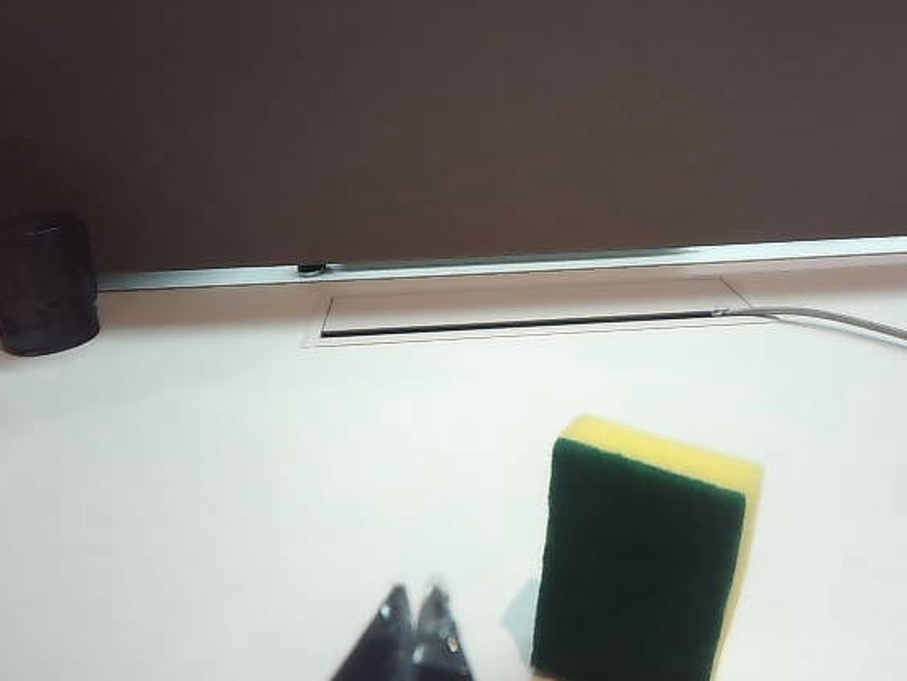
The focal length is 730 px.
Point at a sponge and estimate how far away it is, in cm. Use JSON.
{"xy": [652, 515], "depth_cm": 26.4}
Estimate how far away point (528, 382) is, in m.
0.54
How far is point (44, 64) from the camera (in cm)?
62.1
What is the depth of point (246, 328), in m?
0.63
